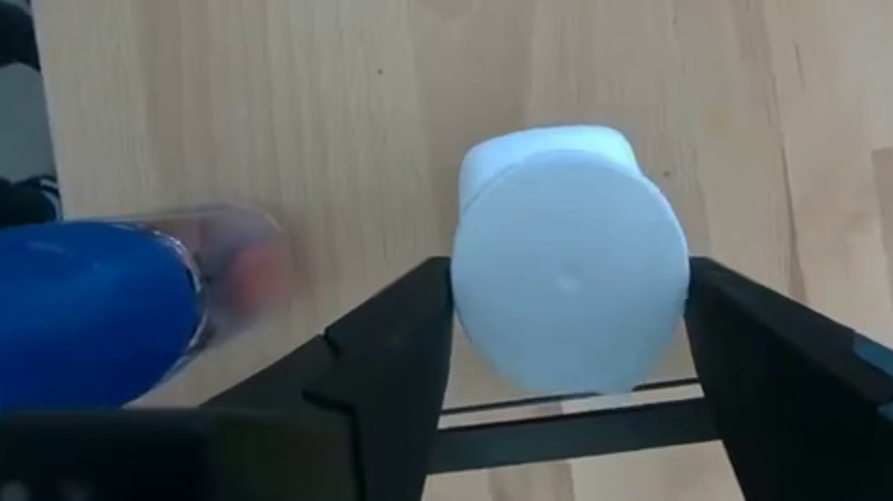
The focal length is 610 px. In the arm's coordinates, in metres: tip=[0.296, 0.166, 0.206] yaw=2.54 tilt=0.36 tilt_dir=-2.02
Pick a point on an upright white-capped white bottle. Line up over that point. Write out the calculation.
Upright white-capped white bottle: at (568, 275)
Where the gripper would land: (577, 280)
Gap right in the picture ≈ -0.002 m
Gap up in the picture ≈ 0.002 m
Picture right, in the arm's axes = (cos(yaw), sin(yaw)) = (cos(2.54), sin(2.54)) = (-0.824, 0.566)
Picture up, in the arm's axes = (-sin(yaw), cos(yaw)) = (-0.566, -0.824)
Move = gap right × picture right + gap up × picture up = -0.002 × (-0.824, 0.566) + 0.002 × (-0.566, -0.824) = (0.001, -0.003) m
Target = tip + move = (0.296, 0.166) + (0.001, -0.003) = (0.297, 0.163) m
Length of the move = √(0.001² + (-0.003)²) = 0.003 m
Lined up to begin with (within 0.02 m)? 0.003 < 0.02, so yes
